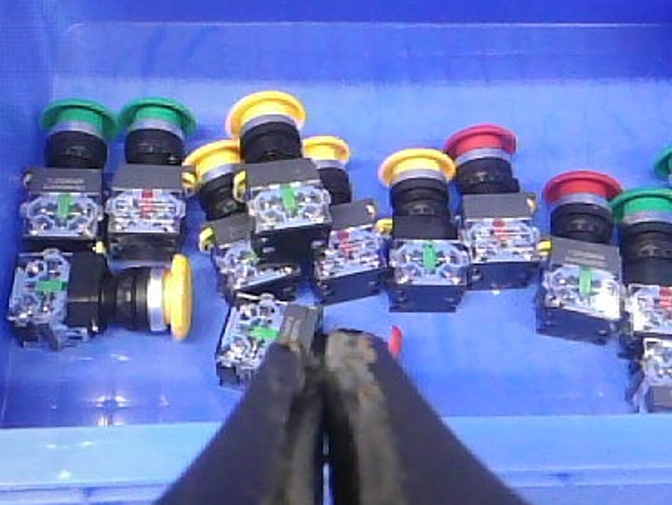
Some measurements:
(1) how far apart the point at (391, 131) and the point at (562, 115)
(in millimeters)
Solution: As the crow flies, the point at (391, 131) to the point at (562, 115) is 96 mm.
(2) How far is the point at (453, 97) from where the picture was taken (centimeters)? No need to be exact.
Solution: The camera sees the point at (453, 97) at a depth of 49 cm.
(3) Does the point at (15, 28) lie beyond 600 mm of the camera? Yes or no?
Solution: no
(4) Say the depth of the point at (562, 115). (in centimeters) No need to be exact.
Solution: The point at (562, 115) sits 49 cm from the camera.
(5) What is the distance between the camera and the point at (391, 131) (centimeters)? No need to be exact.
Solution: The point at (391, 131) sits 48 cm from the camera.
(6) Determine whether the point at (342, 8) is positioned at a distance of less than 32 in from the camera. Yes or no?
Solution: yes
